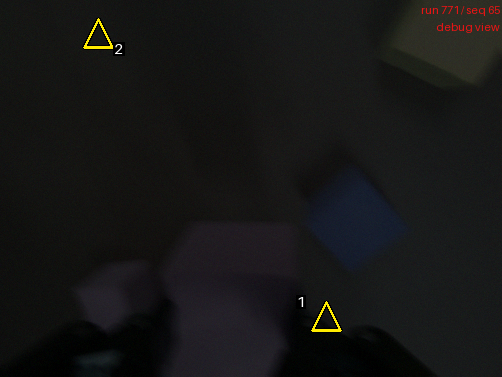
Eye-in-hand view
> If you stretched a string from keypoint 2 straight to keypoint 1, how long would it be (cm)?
about 38.9 centimeters
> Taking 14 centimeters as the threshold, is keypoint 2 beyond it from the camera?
yes
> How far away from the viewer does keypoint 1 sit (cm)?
about 34.5 centimeters
